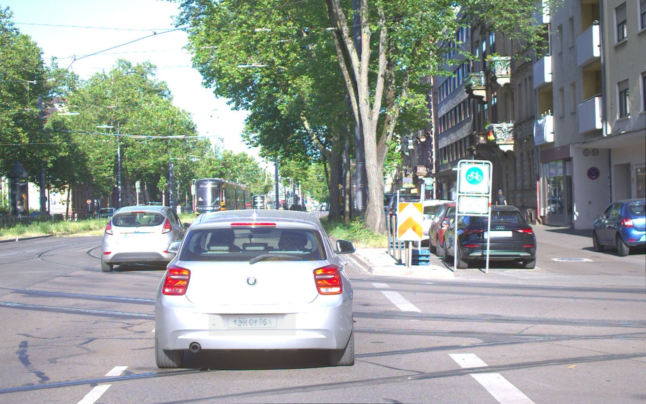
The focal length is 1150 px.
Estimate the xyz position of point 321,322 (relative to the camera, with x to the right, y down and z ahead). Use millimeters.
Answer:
(6, 995, 9272)

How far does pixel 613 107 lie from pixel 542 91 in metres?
15.5

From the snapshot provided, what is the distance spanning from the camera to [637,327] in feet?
44.4

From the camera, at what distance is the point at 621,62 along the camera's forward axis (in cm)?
4375

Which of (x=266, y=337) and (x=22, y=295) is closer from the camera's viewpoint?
(x=266, y=337)

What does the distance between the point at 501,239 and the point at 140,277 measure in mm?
7978

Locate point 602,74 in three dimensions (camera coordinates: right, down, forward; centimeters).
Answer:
(1165, -505, 4772)

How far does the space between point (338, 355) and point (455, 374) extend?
1.07m

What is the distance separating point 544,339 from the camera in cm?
1238

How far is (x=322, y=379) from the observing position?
9704mm

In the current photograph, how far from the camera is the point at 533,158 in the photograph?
61.3m

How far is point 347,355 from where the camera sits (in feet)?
31.3

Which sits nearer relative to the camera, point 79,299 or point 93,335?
point 93,335

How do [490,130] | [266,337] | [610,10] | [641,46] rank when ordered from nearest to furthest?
[266,337] < [641,46] < [610,10] < [490,130]

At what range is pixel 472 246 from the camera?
25.5 m

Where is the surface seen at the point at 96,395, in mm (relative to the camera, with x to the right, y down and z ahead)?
(-1743, 1523, 8951)

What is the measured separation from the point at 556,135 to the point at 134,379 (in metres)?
46.0

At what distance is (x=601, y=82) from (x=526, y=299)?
32.4m

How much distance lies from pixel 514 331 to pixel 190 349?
5.02 metres

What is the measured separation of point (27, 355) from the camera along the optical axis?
11.4 m

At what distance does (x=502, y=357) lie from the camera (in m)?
11.0

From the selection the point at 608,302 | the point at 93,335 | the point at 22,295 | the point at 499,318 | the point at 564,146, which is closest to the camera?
the point at 93,335
